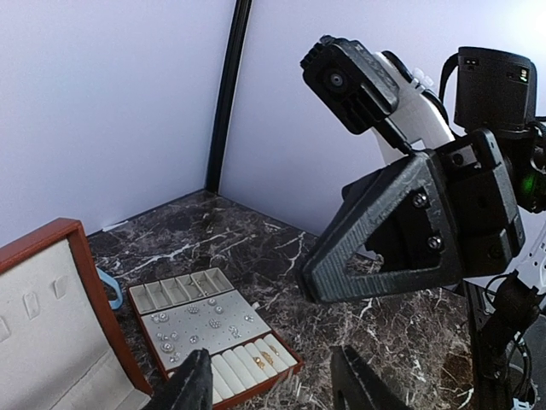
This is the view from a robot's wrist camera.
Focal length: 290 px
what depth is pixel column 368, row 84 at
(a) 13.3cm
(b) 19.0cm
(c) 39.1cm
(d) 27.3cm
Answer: a
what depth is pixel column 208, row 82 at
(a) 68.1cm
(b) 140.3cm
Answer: a
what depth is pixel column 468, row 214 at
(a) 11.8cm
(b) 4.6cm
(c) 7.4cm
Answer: a
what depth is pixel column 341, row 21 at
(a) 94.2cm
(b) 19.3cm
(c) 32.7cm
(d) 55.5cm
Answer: d
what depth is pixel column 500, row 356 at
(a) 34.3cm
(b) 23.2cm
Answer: a
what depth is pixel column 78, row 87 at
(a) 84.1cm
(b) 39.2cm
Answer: b
